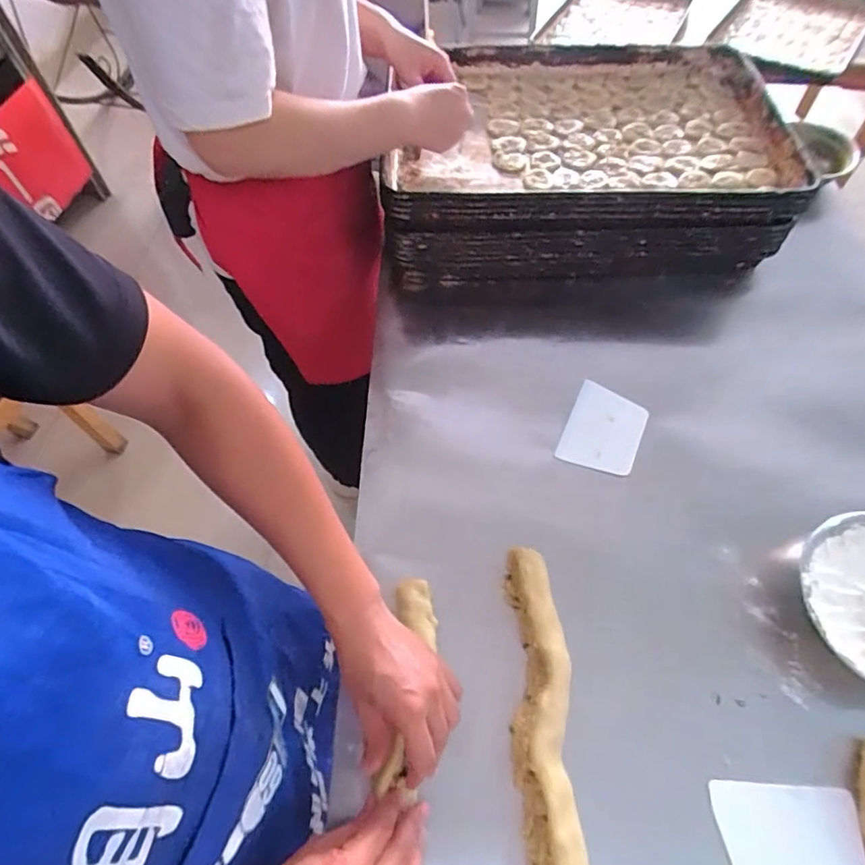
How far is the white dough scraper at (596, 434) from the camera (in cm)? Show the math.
Endpoints: (617, 393), (587, 468)
Real size ~ 10.8 cm
Apparent size = sqrt((617 - 587)**2 + (468 - 393)**2) = 81 px
Focal length ~ 530 px
Distance = focal length * real size / apparent size = 530 * 10.8 / 81 = 70.7 cm
